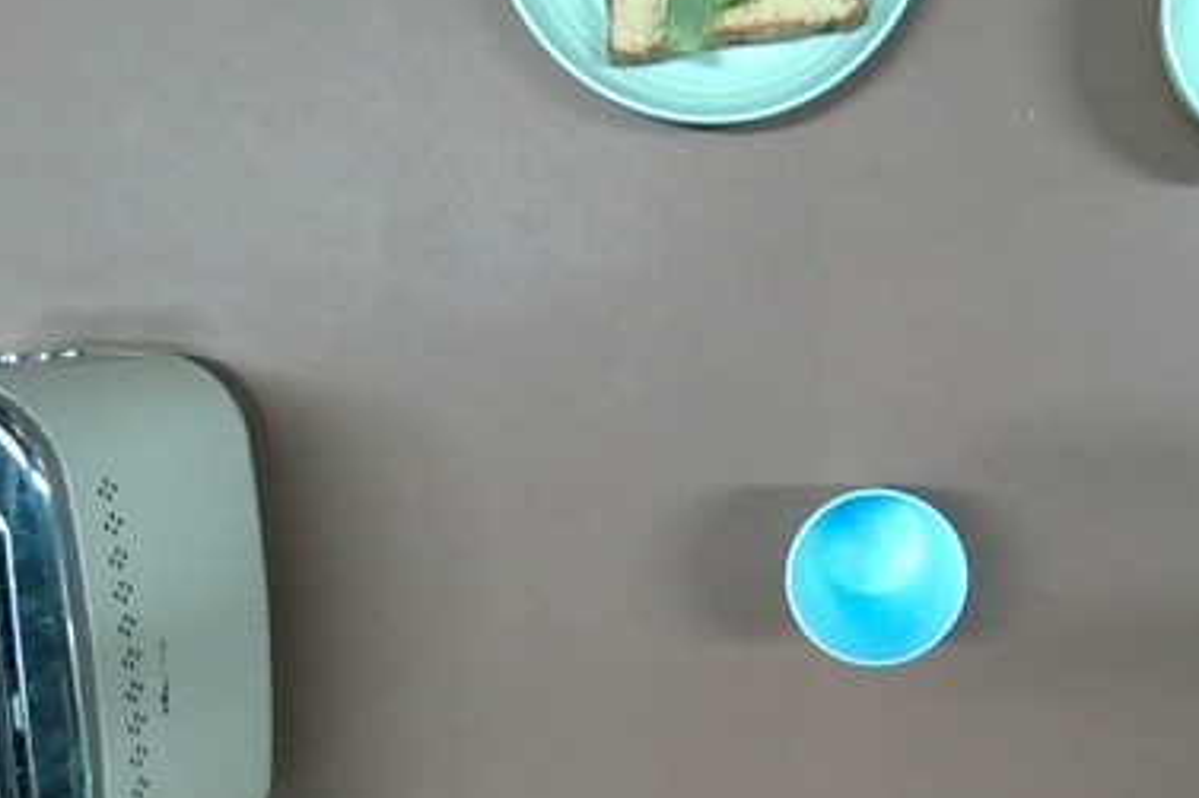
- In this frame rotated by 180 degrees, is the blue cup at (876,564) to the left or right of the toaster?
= left
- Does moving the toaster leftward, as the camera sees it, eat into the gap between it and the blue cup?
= no
